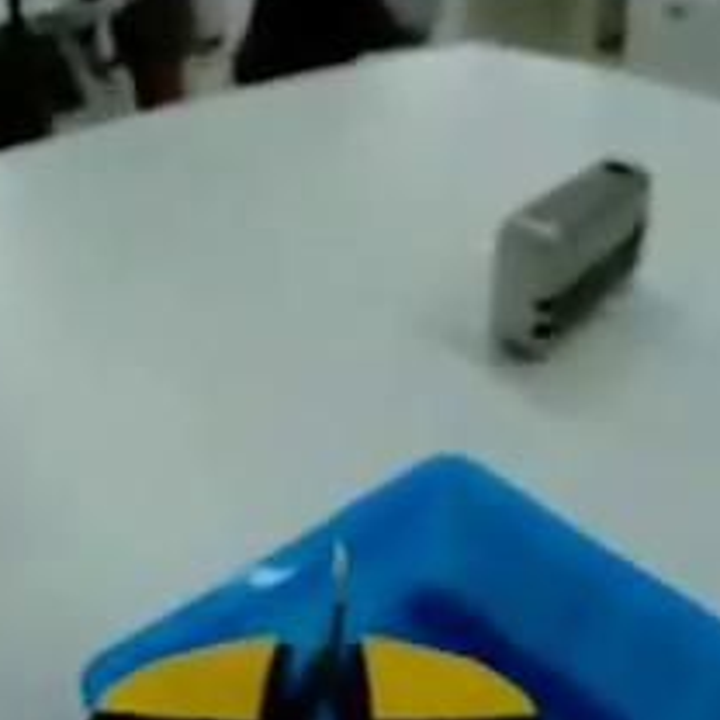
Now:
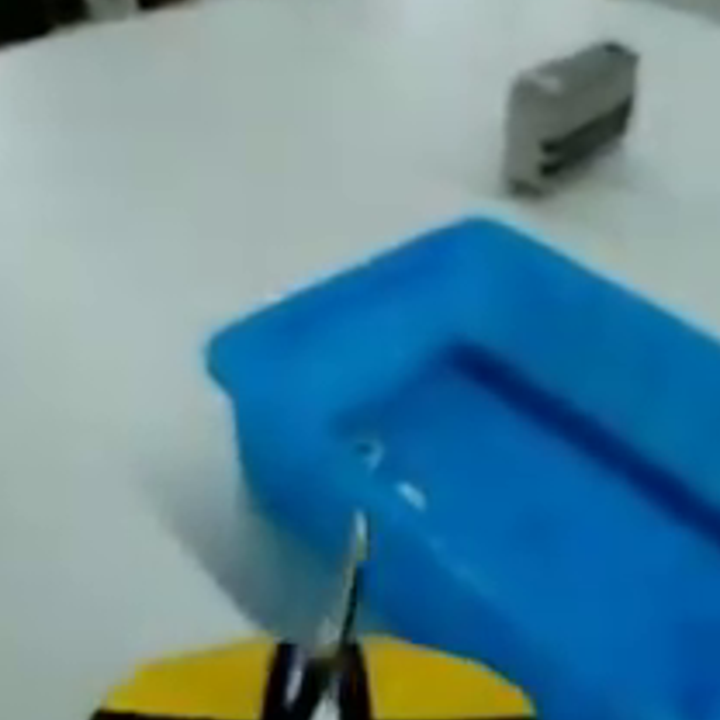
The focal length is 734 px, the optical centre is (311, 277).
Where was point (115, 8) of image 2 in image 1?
[108, 95]
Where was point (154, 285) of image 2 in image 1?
[82, 500]
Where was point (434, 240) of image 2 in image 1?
[405, 488]
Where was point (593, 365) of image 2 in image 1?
[590, 636]
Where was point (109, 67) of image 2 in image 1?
[84, 185]
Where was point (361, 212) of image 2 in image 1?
[328, 395]
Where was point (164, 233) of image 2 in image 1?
[101, 426]
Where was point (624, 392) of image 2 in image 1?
[626, 669]
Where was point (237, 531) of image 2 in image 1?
out of view
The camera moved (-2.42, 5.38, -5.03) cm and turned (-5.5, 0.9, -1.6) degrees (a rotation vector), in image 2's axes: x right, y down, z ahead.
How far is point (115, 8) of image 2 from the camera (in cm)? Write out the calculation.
Match in image 1: (108, 95)
Lens distortion: too large to triangulate
Depth by eye: about 219.4 cm
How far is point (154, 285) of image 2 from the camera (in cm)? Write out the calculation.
Match in image 1: (82, 500)
Lens distortion: too large to triangulate
Depth by eye: about 31.9 cm
